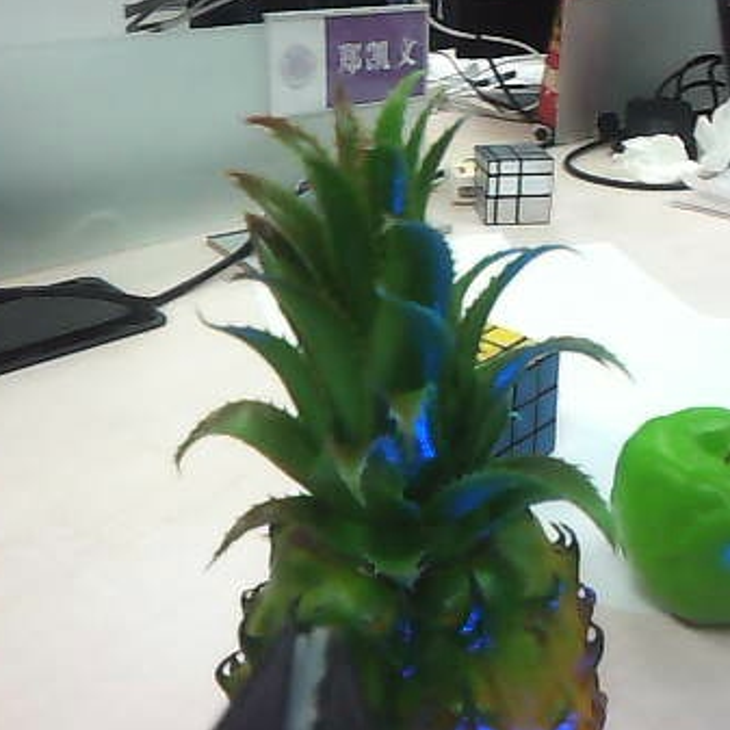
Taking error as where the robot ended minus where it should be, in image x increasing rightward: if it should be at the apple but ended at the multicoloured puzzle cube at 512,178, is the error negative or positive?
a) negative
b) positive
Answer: a) negative
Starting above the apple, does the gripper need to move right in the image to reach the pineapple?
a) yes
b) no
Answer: b) no
